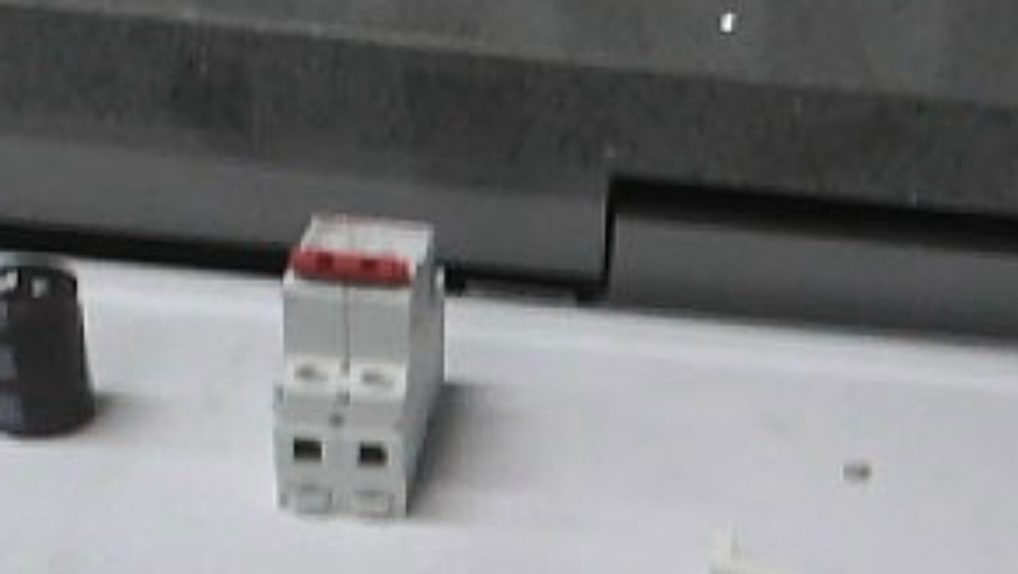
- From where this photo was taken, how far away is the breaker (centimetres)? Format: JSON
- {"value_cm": 46.5}
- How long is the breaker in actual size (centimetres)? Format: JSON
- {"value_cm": 8.1}
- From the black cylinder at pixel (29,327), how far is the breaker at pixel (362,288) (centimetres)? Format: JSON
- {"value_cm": 9.6}
